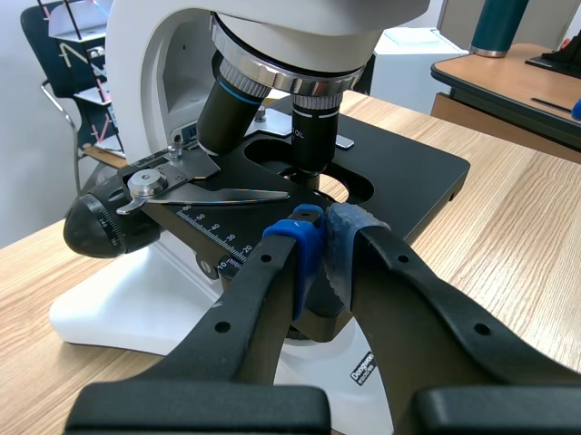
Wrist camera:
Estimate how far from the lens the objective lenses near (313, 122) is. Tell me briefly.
Depth: 17.4 cm.

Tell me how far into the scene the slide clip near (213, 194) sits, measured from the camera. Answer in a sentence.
The depth is 16.8 cm.

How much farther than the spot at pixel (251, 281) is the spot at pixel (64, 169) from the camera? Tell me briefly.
Close to 124.7 cm.

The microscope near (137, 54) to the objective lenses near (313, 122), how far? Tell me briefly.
approx 9.4 cm

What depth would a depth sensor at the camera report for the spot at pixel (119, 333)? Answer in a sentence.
It's about 28.0 cm away.

